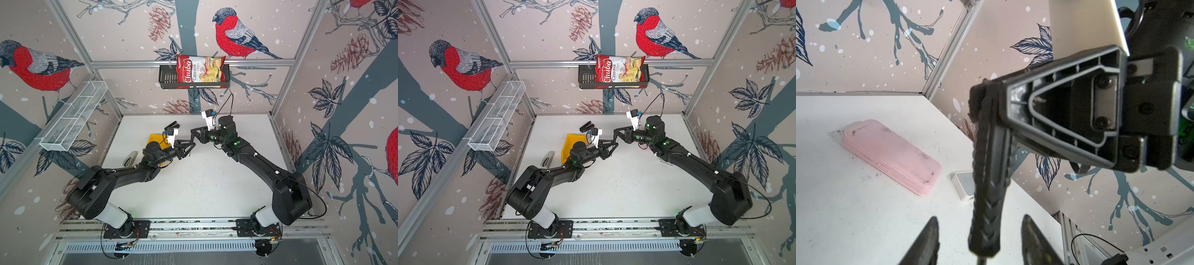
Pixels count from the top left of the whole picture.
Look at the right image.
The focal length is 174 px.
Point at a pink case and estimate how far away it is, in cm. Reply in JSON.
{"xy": [890, 157], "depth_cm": 35.5}
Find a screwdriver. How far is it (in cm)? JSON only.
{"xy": [985, 186], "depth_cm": 7.9}
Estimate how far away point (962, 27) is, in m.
0.703
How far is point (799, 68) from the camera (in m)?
0.388
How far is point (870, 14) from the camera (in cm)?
44.4
